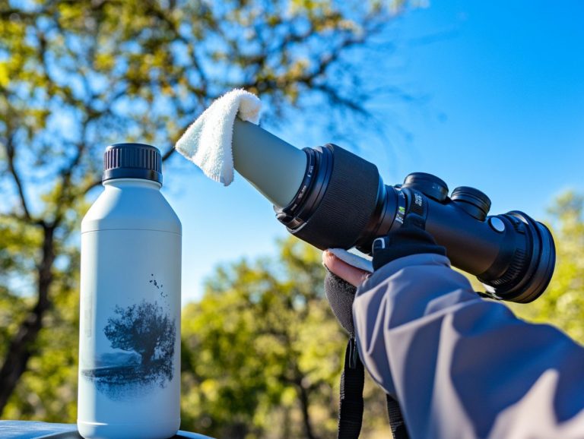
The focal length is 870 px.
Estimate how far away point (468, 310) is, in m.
0.518
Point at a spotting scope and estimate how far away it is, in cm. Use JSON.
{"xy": [381, 209], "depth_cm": 71.7}
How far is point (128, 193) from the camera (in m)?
0.679
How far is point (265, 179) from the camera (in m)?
0.671
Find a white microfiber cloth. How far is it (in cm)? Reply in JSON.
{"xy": [218, 134], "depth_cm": 65.1}
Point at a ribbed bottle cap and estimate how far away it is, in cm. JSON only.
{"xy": [132, 162], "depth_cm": 68.4}
